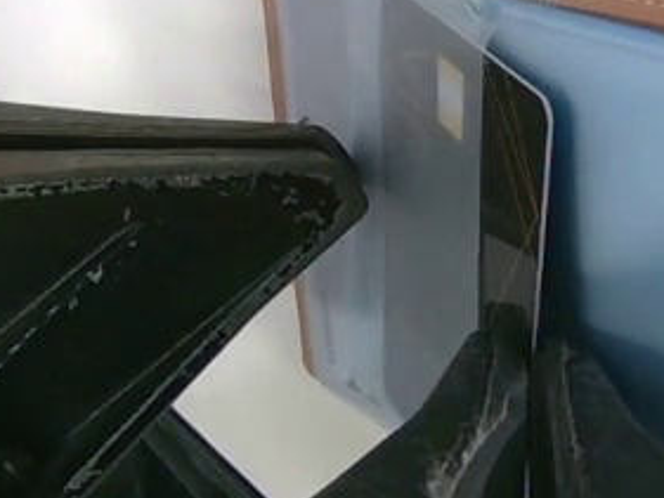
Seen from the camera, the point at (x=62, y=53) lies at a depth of 43 cm.
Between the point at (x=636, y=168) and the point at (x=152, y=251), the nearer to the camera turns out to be the point at (x=636, y=168).
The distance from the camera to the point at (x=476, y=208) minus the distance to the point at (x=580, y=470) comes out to 7 cm.
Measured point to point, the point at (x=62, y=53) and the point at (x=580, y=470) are 38 cm apart.
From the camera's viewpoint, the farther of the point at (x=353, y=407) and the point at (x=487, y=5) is the point at (x=353, y=407).
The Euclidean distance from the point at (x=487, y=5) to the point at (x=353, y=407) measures 12 cm.
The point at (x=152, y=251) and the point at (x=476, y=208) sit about 5 cm from each other.
